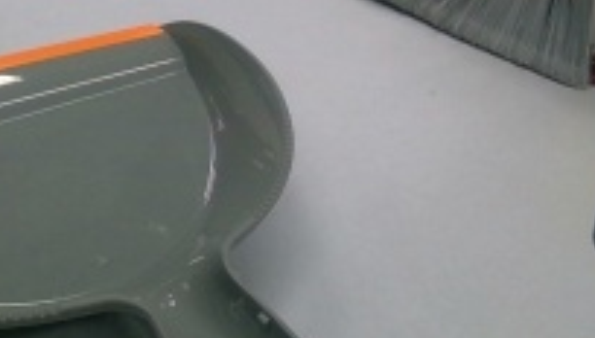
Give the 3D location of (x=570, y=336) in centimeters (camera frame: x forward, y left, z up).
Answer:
(21.7, -8.5, -5.2)

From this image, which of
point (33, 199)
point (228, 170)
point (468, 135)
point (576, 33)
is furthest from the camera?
point (576, 33)

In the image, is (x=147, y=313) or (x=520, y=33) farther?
(x=520, y=33)

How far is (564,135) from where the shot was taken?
0.30 m

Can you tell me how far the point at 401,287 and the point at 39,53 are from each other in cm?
17.2

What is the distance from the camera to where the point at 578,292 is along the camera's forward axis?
232 millimetres

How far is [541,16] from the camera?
0.34 meters

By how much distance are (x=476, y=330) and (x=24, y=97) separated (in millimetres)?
181

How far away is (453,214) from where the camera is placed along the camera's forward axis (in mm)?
247

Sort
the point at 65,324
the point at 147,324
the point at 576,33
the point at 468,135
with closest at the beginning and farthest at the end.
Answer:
the point at 147,324 < the point at 65,324 < the point at 468,135 < the point at 576,33

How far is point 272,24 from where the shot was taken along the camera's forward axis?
32.4 cm

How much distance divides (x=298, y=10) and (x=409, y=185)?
0.13 m

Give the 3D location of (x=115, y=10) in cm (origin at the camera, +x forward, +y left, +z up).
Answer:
(30.1, 9.1, 7.9)

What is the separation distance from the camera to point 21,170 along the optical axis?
211mm

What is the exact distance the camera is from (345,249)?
222 millimetres

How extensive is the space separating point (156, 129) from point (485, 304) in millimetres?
131

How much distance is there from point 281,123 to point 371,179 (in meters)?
0.05

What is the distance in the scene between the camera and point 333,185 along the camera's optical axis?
0.24 metres

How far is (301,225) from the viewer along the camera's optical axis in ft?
0.74

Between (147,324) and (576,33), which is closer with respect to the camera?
(147,324)

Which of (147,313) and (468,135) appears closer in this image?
(147,313)

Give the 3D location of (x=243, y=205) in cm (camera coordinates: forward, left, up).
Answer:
(19.5, 1.7, -1.1)

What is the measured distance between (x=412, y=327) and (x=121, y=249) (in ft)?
0.31
